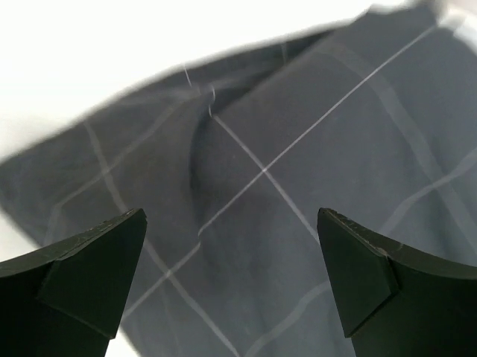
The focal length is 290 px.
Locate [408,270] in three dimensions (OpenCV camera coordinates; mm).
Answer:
(41, 22, 71)

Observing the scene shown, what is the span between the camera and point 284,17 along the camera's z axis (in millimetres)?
281

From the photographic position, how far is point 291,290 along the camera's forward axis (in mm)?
203

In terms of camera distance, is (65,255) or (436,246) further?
(436,246)

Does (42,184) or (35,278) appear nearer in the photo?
(35,278)

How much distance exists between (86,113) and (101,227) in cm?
18.1

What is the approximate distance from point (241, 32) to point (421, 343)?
276 mm

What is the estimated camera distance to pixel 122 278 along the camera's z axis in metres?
0.125

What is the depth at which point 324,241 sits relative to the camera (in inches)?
5.58

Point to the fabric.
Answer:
(283, 186)

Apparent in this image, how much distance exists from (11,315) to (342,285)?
0.349 feet

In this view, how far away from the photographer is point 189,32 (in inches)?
10.52

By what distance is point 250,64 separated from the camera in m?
0.278

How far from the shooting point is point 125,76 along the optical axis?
26.1cm

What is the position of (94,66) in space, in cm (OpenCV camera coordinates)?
(-12.7, -10.1, 25.7)

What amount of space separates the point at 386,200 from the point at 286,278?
9.2 centimetres

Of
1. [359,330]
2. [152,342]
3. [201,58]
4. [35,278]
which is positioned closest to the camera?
[35,278]

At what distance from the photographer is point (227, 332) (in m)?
0.205
